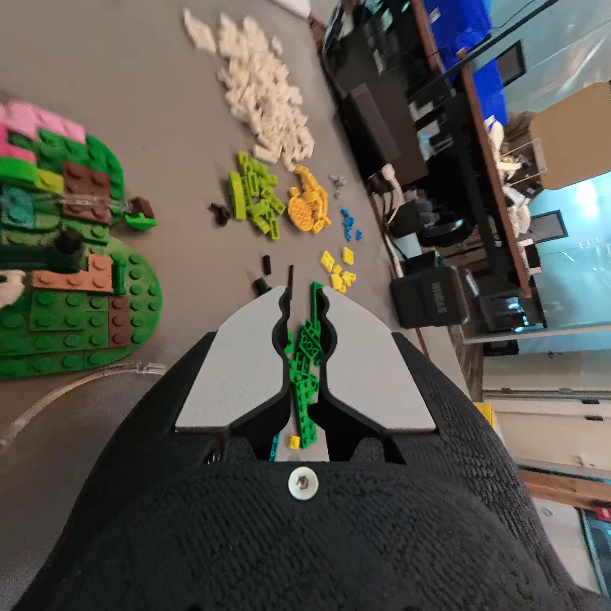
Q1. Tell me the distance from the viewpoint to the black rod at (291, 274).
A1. It's roughly 21.9 cm from the lens.

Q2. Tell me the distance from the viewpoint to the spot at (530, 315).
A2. It's roughly 340.5 cm from the lens.

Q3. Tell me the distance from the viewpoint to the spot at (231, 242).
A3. It's roughly 18.3 cm from the lens.

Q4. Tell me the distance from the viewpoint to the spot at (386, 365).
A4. It's roughly 8.2 cm from the lens.

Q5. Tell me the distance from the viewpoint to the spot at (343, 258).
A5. It's roughly 29.0 cm from the lens.

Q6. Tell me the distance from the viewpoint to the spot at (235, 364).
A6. It's roughly 8.1 cm from the lens.

